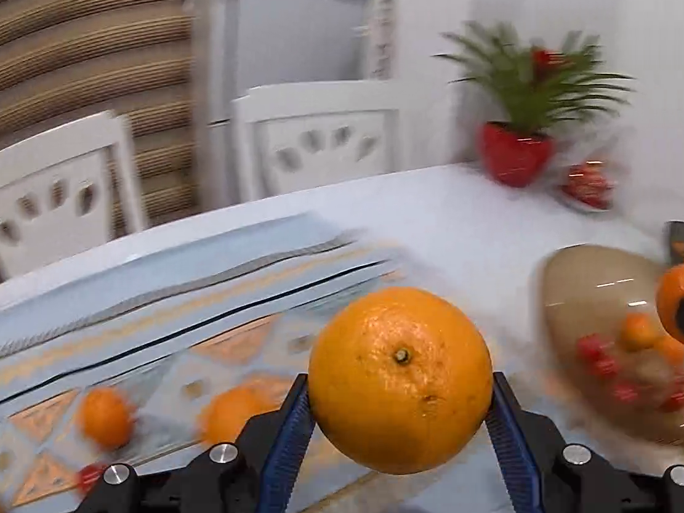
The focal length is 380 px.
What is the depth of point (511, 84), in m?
0.612
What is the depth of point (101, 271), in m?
0.368
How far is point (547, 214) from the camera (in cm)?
64.6
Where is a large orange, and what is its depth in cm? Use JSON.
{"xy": [399, 369], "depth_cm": 9.2}
